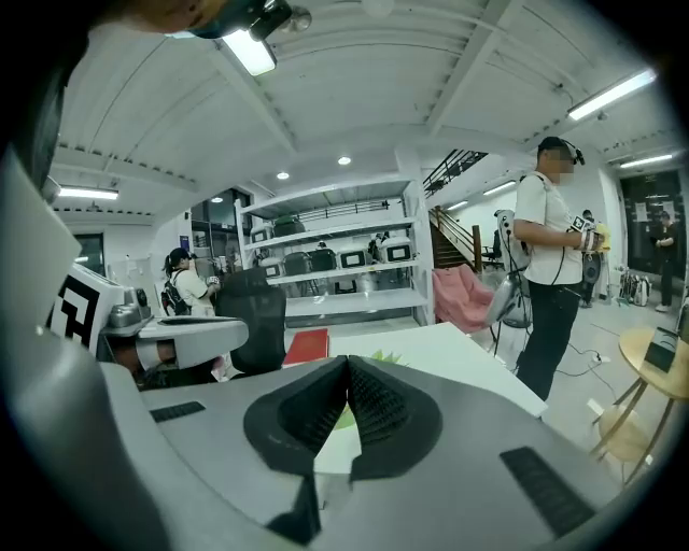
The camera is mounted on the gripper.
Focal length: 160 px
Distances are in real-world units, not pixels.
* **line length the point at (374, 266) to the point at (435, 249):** 419 cm.
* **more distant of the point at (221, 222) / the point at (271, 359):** The point at (221, 222).
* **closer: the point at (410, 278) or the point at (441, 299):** The point at (441, 299).
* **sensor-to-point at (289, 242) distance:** 196 cm.
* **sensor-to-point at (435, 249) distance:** 479 cm.
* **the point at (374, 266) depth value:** 157 cm.
